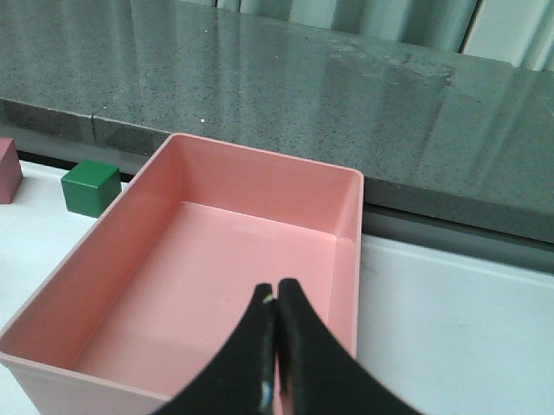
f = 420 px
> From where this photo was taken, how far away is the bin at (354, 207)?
484 millimetres, roughly.
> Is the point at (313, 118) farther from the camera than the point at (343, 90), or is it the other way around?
The point at (343, 90) is further away.
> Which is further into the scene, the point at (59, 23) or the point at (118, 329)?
Probably the point at (59, 23).
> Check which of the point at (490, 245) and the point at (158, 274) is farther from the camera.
That's the point at (490, 245).
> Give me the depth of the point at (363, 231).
562 millimetres from the camera.
